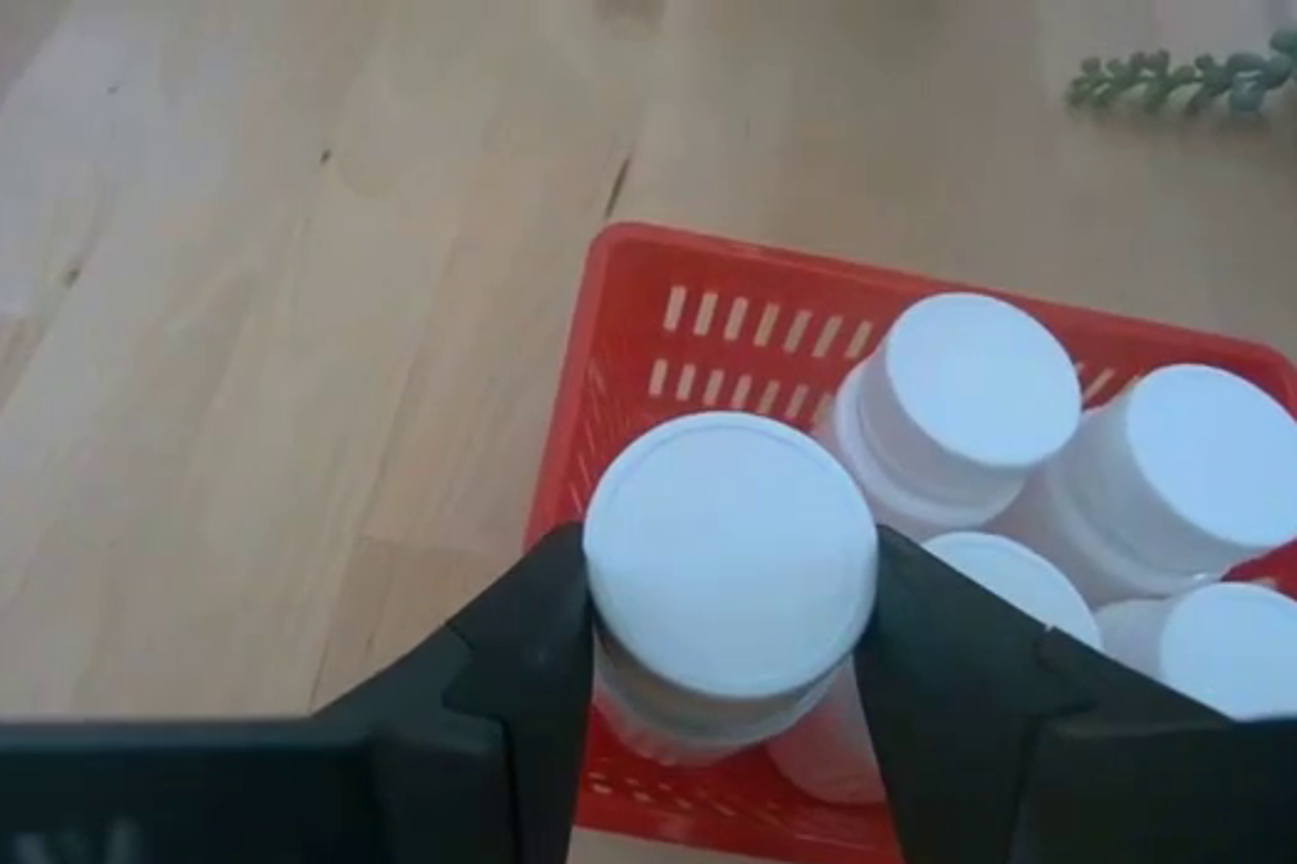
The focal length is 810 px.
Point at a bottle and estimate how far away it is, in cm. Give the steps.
Location: (954, 409)
Edges: (880, 349), (1024, 481)
Apparent size = sqrt((1024 - 880)**2 + (481 - 349)**2) = 195 px
True size ~ 3.4 cm
Distance from the camera = focal length * true size / apparent size = 810 * 3.4 / 195 = 14.1 cm
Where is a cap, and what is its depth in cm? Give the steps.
Location: (728, 528)
Edges: (731, 414), (731, 696)
Apparent size = 696 - 414 = 282 px
True size ~ 3.8 cm
Distance from the camera = focal length * true size / apparent size = 810 * 3.8 / 282 = 10.9 cm
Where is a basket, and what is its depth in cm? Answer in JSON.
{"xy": [723, 323], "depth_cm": 18.0}
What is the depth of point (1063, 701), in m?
0.06
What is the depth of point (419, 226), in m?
0.23
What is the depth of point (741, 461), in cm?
10.9
